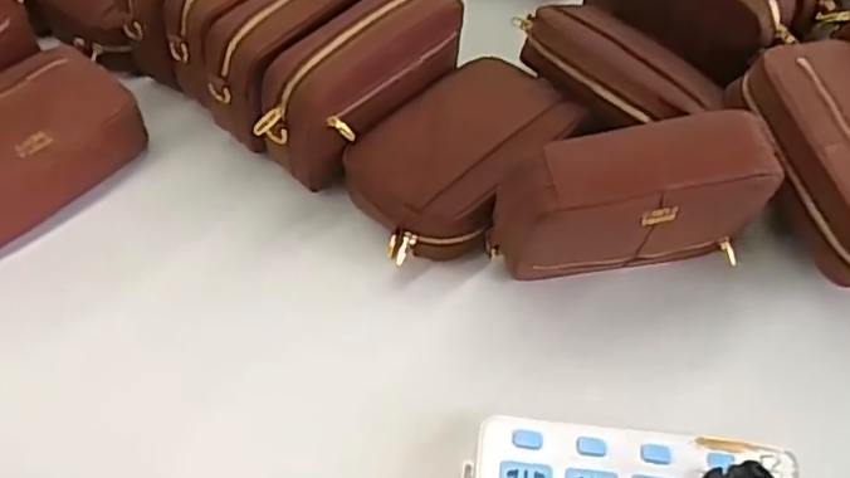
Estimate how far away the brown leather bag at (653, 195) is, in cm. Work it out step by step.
Edges: (494, 204), (782, 180)
True size ≈ 21.0 cm
Apparent size = √((782 - 494)² + (204 - 180)²) = 289 px
Focal length ≈ 820 px
Distance from the camera = focal length × true size / apparent size = 820 × 21.0 / 289 = 59.6 cm
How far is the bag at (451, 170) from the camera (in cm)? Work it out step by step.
Edges: (390, 256), (585, 109)
True size ≈ 20.3 cm
Apparent size = √((585 - 390)² + (256 - 109)²) = 244 px
Distance from the camera = focal length × true size / apparent size = 820 × 20.3 / 244 = 68.2 cm
